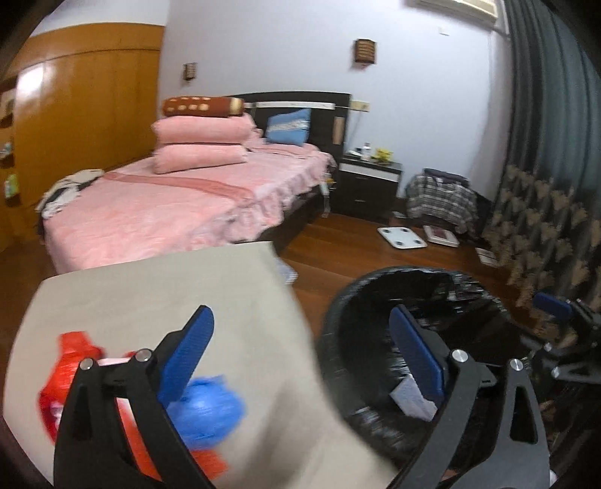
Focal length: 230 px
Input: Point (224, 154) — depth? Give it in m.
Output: 1.27
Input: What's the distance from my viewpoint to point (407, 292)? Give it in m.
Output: 0.40
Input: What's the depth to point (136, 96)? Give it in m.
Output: 2.11
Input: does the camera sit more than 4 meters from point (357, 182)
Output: No
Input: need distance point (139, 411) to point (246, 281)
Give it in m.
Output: 0.34
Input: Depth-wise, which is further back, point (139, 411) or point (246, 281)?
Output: point (246, 281)
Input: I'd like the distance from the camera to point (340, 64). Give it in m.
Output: 1.62
